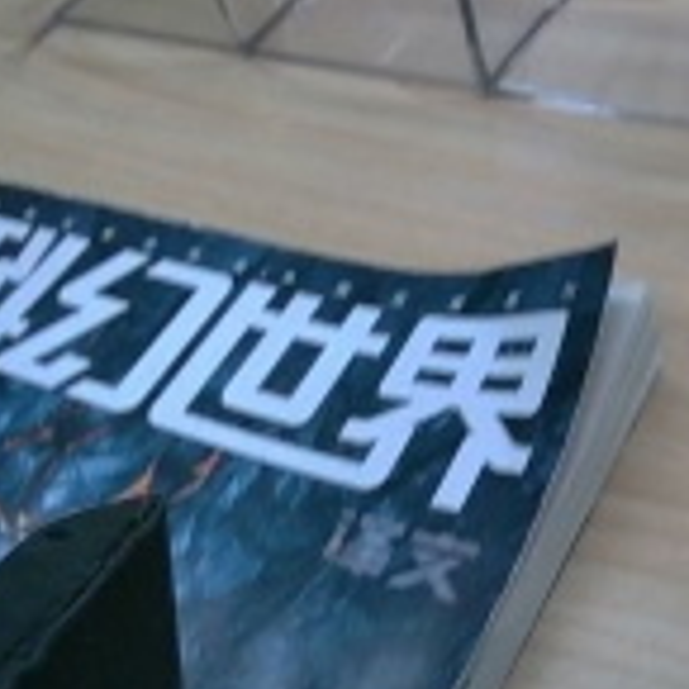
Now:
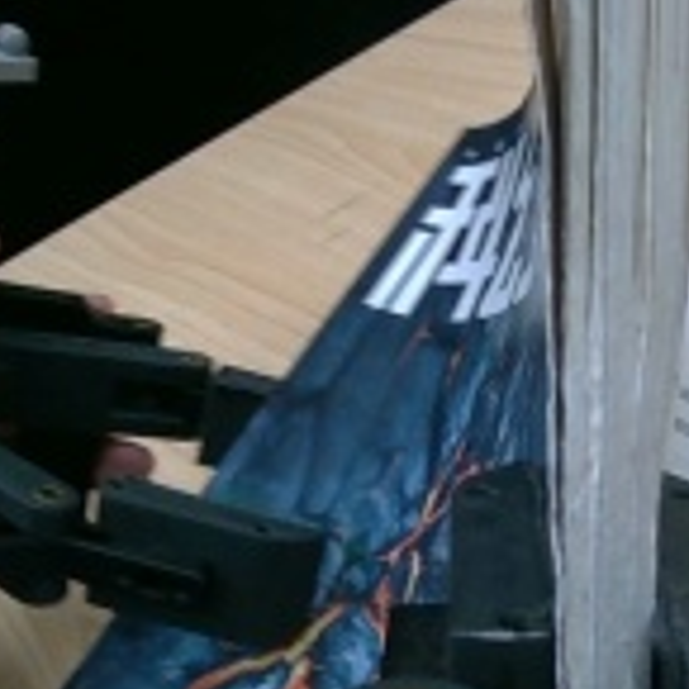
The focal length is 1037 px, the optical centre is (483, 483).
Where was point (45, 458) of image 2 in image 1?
out of view
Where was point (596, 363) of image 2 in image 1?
moved
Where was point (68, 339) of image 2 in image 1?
out of view
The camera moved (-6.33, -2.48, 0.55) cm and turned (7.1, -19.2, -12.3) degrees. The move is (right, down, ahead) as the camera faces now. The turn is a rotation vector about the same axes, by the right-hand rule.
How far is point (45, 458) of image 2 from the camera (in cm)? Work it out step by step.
Match in image 1: out of view, so can't triangulate
Depth by eye ≈ 23.7 cm
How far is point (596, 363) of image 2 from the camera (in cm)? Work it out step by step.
Match in image 1: it moved, so can't triangulate
Depth by eye ≈ 7.5 cm
